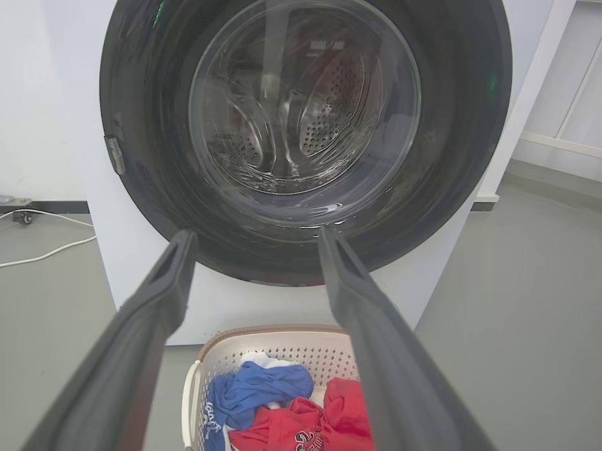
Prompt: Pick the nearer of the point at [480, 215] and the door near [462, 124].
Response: I'd say the door near [462, 124].

